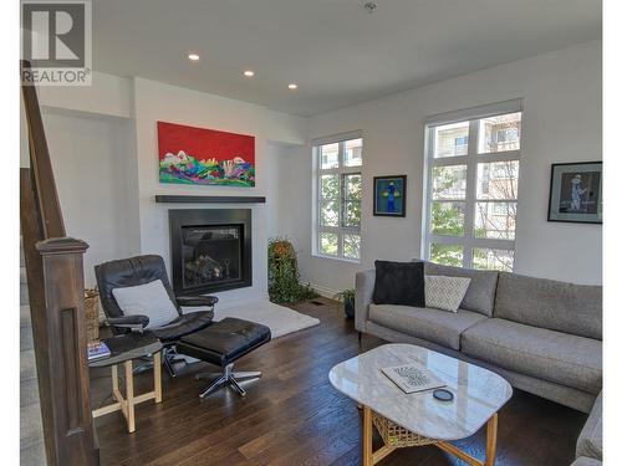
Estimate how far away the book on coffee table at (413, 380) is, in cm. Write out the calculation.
Opposite edges: (381, 369), (445, 386)
Real size: about 39.7 cm
Apparent size = sqrt((445 - 381)^2 + (386 - 369)^2) = 66 px
Focal length: about 340 px
Distance = focal length * real size / apparent size = 340 * 39.7 / 66 = 204.5 cm
